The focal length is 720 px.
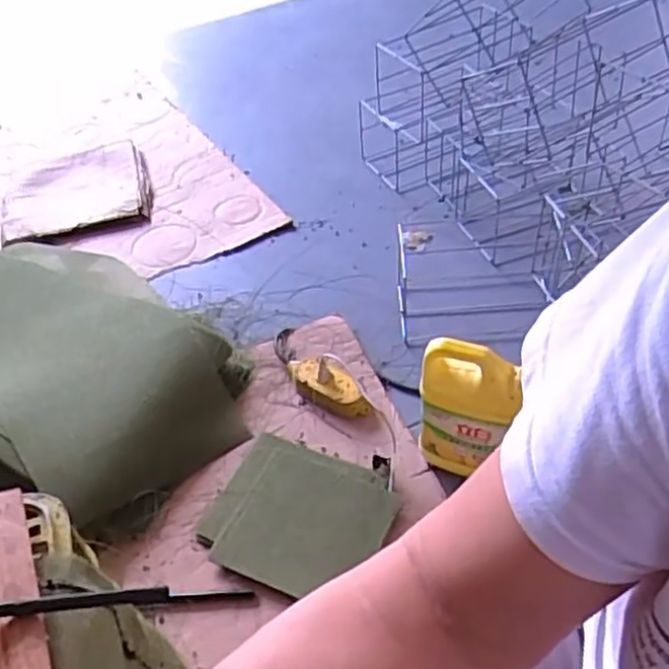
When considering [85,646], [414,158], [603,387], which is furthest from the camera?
[414,158]

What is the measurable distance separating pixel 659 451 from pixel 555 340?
8.7 centimetres

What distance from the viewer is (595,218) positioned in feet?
3.91

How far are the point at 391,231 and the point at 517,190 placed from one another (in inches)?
9.45

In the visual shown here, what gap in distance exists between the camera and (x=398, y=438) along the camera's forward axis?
3.332 ft

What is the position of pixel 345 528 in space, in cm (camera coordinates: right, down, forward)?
(1.3, 24.5, 91.4)

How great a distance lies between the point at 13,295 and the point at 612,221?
3.228 feet

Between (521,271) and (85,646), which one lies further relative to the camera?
(521,271)

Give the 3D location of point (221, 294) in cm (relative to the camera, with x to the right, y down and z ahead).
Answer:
(-19.3, -6.8, 123.8)

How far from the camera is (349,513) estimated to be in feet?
3.05

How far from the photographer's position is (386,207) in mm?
1408

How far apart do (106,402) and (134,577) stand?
0.24 metres

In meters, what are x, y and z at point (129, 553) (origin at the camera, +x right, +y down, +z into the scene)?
(-0.259, 0.277, 0.915)

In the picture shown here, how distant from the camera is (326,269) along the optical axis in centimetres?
127.2

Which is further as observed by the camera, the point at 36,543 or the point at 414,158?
the point at 414,158

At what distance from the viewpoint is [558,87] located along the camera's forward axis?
119.0cm

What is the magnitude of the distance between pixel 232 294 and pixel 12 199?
560mm

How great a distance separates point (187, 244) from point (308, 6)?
3.483ft

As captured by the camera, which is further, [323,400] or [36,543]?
[323,400]

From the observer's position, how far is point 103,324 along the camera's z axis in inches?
42.71

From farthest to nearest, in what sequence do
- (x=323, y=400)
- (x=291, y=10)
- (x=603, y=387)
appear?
(x=291, y=10), (x=323, y=400), (x=603, y=387)

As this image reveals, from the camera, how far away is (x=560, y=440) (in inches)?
11.27

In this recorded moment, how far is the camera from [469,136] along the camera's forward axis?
1.36 metres
